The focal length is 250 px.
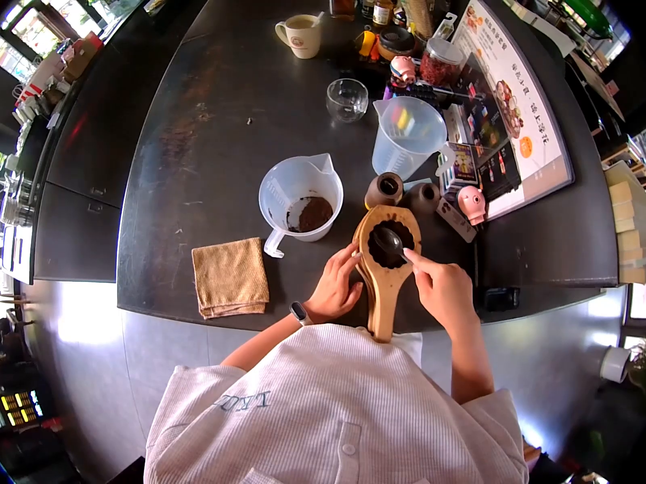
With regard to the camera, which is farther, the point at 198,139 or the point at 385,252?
the point at 198,139

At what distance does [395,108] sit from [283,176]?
0.31m

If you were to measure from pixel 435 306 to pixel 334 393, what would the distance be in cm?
16.6

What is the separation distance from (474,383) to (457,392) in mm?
40

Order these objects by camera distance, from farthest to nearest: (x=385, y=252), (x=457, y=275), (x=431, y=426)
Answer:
(x=385, y=252) > (x=457, y=275) > (x=431, y=426)

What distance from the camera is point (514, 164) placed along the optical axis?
0.30 m

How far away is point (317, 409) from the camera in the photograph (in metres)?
0.21

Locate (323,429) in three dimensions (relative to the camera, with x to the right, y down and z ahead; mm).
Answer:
(2, 180, 189)

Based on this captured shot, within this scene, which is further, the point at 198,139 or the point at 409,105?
the point at 198,139

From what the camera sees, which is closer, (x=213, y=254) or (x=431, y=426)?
(x=431, y=426)

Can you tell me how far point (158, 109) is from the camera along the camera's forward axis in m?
0.55

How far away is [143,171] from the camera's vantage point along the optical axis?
20.62 inches

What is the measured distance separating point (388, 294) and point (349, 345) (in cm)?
9.8

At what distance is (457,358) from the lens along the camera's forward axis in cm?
28.2

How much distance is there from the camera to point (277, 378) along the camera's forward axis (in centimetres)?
25.3

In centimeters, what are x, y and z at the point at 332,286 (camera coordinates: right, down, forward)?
(1.6, 7.3, 40.4)

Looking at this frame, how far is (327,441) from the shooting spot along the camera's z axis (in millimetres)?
176

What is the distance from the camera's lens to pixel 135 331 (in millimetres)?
1323

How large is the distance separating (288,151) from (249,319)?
364 mm

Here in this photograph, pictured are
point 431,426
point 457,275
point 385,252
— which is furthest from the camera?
point 385,252

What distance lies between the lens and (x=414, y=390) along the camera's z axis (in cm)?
23.7

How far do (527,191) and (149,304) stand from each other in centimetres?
78.7

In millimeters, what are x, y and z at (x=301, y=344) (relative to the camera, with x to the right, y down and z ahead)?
(-31, 153, 347)
